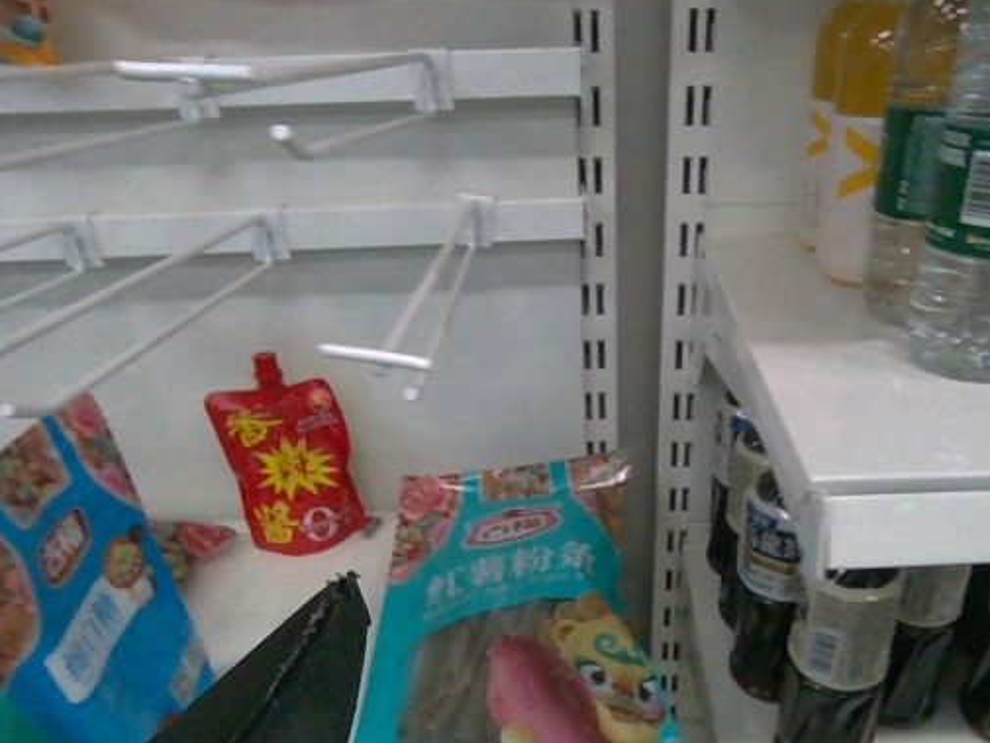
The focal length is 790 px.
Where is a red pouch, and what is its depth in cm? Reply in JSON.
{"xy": [285, 463], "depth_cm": 62.0}
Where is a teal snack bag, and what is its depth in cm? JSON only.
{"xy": [540, 712], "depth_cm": 45.3}
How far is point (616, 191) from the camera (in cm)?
60.9
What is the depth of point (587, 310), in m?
0.645
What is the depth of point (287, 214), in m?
0.545
